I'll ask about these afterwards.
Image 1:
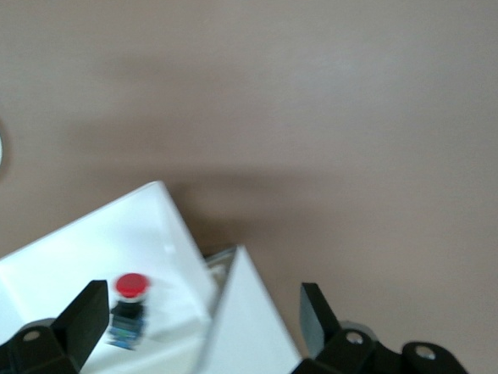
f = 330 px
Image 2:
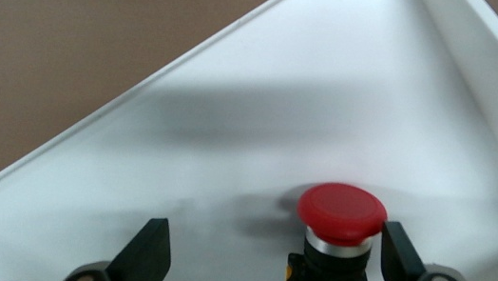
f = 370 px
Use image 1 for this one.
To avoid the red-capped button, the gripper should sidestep right.
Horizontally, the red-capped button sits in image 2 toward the right.
